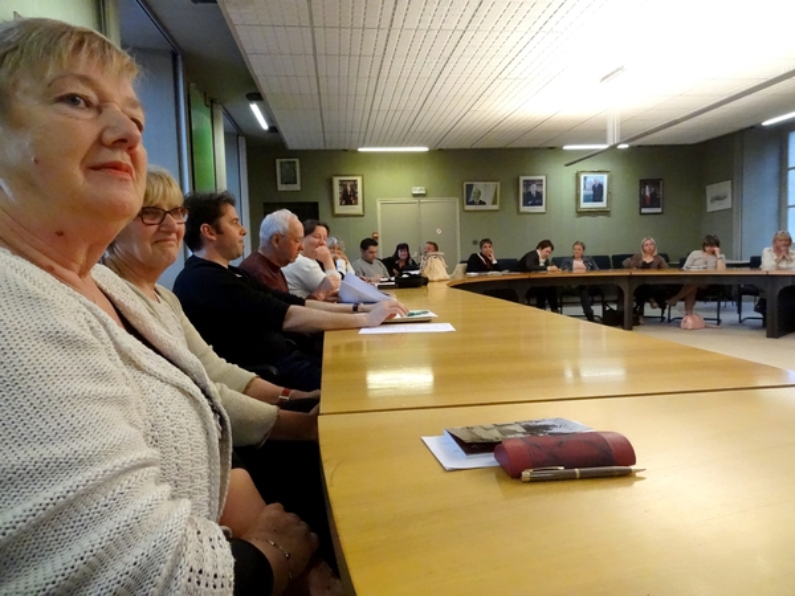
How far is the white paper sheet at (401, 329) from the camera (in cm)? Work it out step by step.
Edges: (360, 330), (454, 327)
Real span across the view: about 37.4 cm
Span in pixels = sqrt((454 - 360)^2 + (330 - 327)^2) = 94 px
Focal length: about 540 px
Depth = focal length * real span / span in pixels = 540 * 37.4 / 94 = 214.9 cm
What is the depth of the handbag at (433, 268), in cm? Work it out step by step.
Edges: (435, 252), (435, 281)
Real span across the view: about 30.5 cm
Span in pixels = 281 - 252 = 29 px
Depth = focal length * real span / span in pixels = 540 * 30.5 / 29 = 567.9 cm
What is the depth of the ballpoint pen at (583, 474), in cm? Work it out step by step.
Edges: (521, 475), (645, 470)
Real span across the view: about 16.4 cm
Span in pixels = sqrt((645 - 521)^2 + (475 - 470)^2) = 124 px
Depth = focal length * real span / span in pixels = 540 * 16.4 / 124 = 71.4 cm
